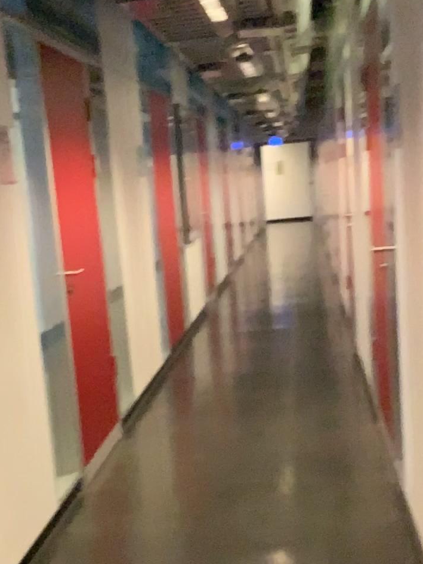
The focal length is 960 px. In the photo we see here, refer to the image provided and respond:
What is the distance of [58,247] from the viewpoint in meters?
4.49

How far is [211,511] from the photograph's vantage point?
4149mm

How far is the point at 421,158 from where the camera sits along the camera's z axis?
116 inches

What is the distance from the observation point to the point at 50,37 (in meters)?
4.50

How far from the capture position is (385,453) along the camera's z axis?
476cm

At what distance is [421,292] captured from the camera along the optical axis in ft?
10.0

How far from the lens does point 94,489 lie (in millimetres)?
4564

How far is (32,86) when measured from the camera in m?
4.14

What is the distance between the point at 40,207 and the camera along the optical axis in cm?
422
